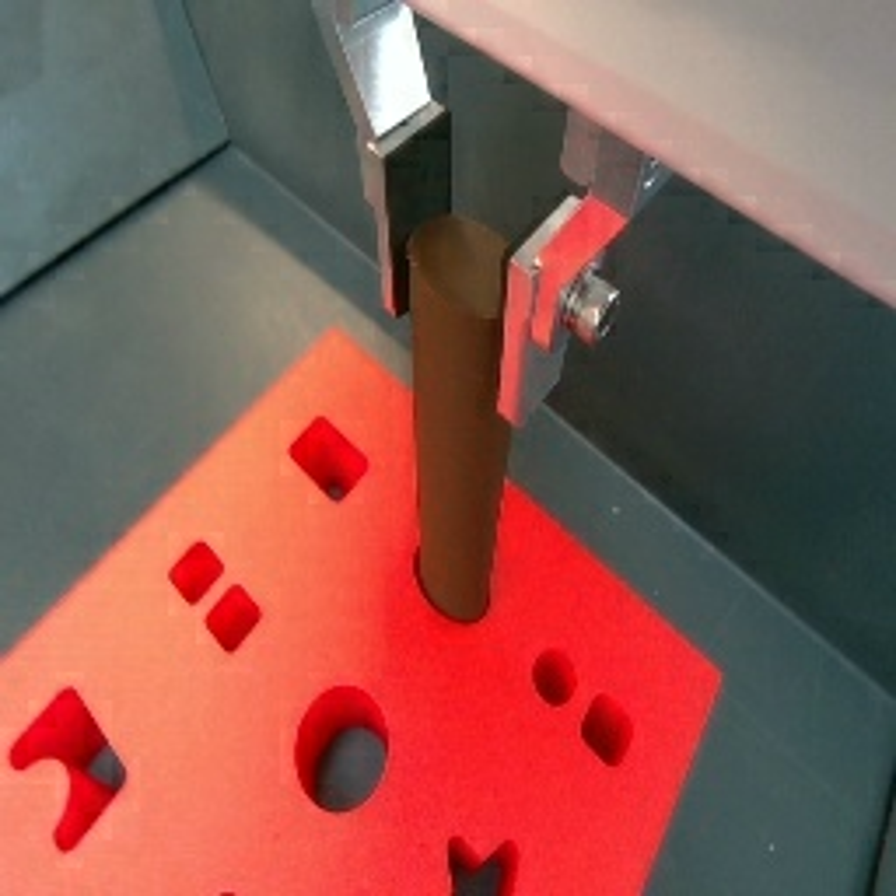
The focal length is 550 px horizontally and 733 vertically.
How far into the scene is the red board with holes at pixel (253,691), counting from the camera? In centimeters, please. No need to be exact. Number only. 22
